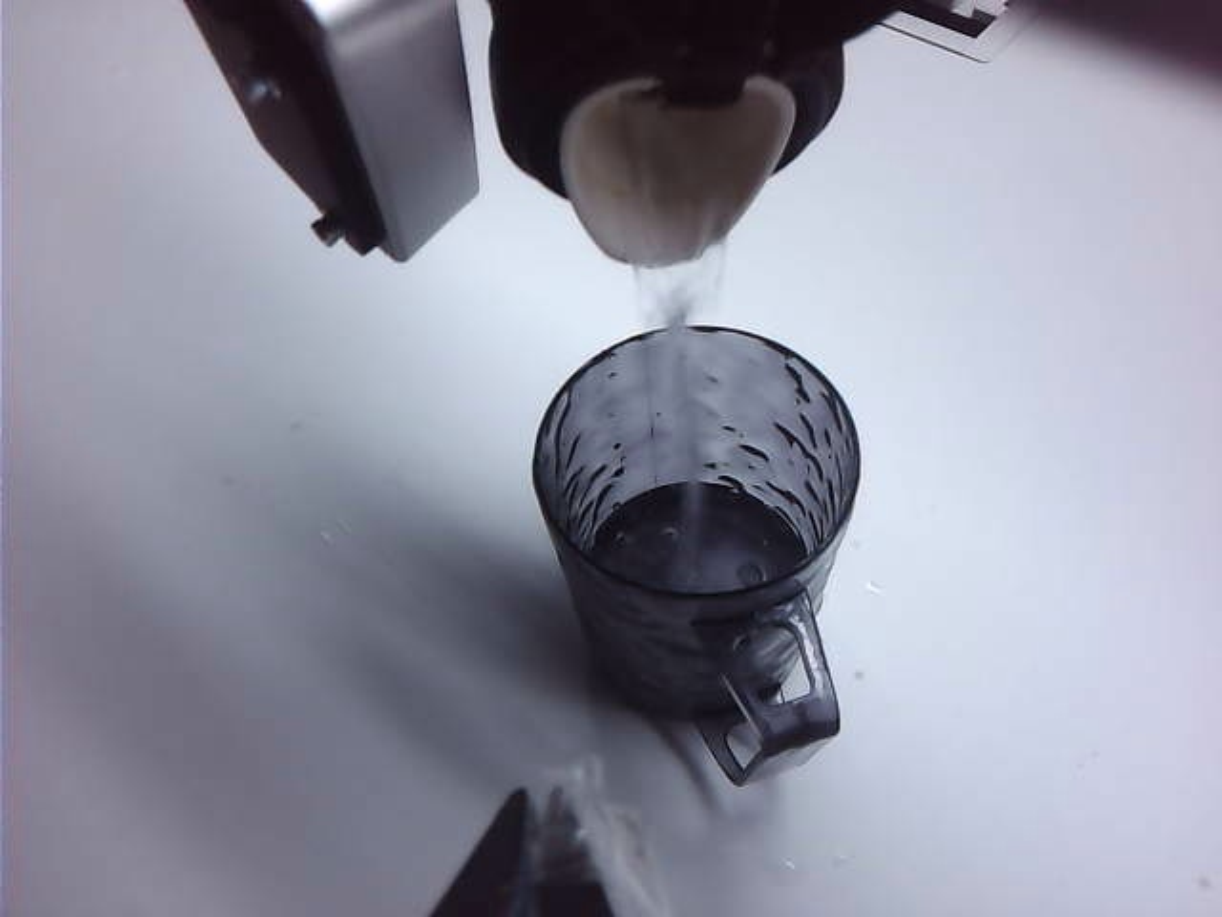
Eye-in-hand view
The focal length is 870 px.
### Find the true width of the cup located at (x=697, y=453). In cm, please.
6.3 cm

